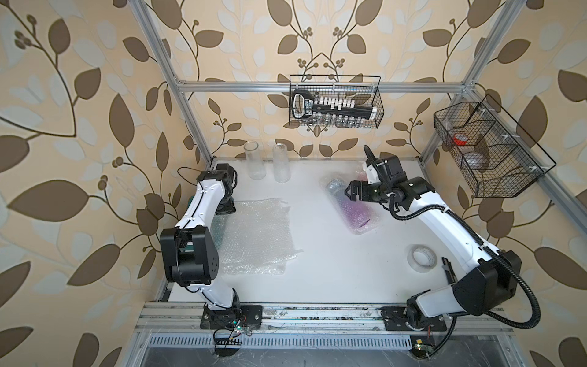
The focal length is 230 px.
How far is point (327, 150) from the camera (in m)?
1.227
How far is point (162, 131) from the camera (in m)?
0.882
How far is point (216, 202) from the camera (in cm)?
58.6
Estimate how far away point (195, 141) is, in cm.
114.8
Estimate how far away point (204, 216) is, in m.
0.503
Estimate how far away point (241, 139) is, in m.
1.174
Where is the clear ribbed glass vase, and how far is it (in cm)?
(282, 173), 114.9 cm
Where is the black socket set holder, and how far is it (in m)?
(304, 103), 0.854 m
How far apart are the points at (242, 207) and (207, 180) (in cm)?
39.1
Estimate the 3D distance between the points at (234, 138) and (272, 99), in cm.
31.3
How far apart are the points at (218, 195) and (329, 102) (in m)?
0.521
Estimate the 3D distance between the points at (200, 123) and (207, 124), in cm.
3.3
